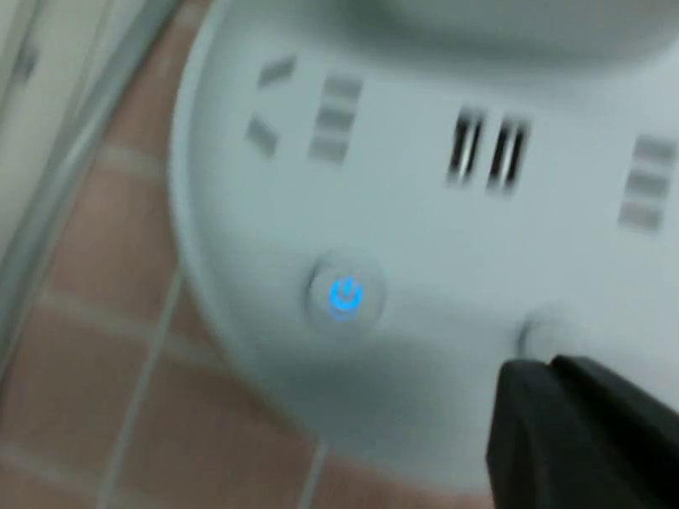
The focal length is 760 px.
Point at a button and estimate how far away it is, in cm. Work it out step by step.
Pixel: (346, 290)
Opposite edges: (308, 290), (383, 297)
Apparent size = √((383 - 308)² + (297 - 290)²) = 75 px
True size ≈ 1.5 cm
Distance = focal length × true size / apparent size = 760 × 1.5 / 75 = 15.2 cm
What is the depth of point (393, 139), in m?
0.155
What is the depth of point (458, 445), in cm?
15.3
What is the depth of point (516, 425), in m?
0.095
